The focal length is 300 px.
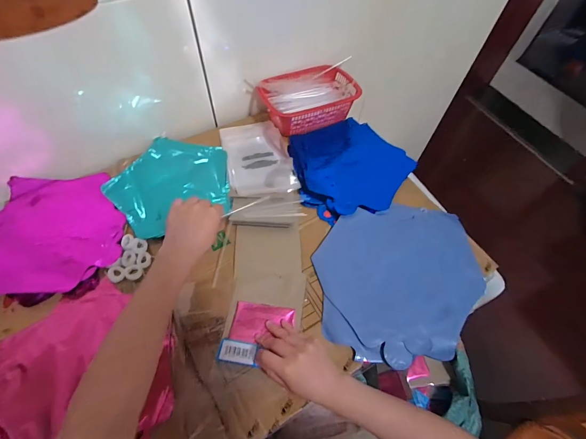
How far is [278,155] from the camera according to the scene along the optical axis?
25.15 inches

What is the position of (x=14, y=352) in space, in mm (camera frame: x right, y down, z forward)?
(-395, 190, 428)

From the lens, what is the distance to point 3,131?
0.520 m

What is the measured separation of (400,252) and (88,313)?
52.2cm

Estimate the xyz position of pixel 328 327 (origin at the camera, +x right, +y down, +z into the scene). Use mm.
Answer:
(56, 169, 472)

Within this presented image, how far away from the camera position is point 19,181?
0.567 meters

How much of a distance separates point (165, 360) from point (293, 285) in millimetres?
217

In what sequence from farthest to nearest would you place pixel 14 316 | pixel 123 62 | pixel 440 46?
pixel 440 46
pixel 123 62
pixel 14 316

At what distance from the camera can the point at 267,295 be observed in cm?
49.1

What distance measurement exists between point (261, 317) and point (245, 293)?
0.048m

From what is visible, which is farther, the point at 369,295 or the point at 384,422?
the point at 369,295

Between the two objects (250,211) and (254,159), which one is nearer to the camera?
(250,211)

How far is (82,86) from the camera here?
0.569 m

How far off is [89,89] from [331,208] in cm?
51.8

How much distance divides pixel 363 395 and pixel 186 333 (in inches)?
10.63

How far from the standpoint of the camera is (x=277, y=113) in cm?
64.1

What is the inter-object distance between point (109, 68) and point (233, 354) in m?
0.567

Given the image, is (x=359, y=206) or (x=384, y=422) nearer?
(x=384, y=422)

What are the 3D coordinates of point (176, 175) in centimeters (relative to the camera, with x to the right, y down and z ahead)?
(-23.4, -8.8, 60.5)

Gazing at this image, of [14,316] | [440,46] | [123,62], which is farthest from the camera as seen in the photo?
[440,46]

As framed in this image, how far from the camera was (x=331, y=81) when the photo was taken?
0.737 metres

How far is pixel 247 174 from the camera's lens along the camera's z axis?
60.9cm

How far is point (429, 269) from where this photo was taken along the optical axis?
1.778 feet
